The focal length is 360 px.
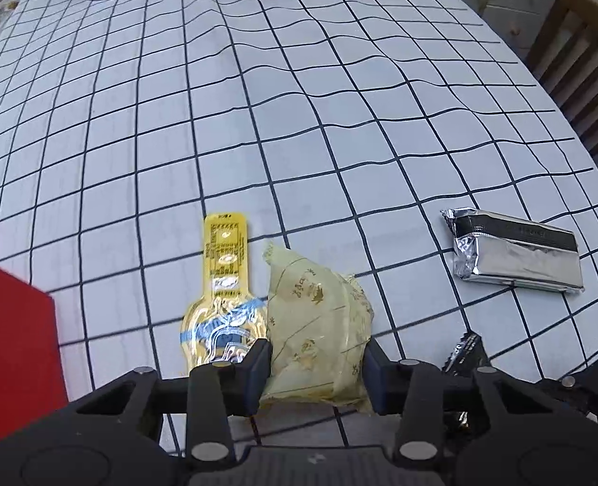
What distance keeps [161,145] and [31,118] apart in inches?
6.82

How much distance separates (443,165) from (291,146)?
0.12 m

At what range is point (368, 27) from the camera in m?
0.32

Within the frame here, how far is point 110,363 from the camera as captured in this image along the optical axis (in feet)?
0.61

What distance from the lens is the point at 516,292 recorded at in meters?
0.21

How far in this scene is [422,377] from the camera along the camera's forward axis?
8.9 cm

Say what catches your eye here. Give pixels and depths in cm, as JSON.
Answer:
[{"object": "pale yellow wrapped snack", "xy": [319, 319], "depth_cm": 13.5}, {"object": "yellow jelly pack", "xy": [223, 293], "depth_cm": 19.5}]

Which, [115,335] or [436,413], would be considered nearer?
[436,413]

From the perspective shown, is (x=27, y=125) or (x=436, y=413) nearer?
(x=436, y=413)

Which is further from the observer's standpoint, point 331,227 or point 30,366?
point 331,227

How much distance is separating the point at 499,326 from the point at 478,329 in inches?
0.68

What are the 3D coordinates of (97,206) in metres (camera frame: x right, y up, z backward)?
(-0.146, 0.028, -0.226)

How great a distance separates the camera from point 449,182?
24.2 cm

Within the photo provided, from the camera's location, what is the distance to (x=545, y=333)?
199 millimetres

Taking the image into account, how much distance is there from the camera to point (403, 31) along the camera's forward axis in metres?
0.32

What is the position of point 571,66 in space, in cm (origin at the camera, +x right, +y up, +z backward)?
(72.0, 49.1, -65.2)

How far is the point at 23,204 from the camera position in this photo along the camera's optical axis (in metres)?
0.23

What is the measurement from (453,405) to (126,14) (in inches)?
19.13
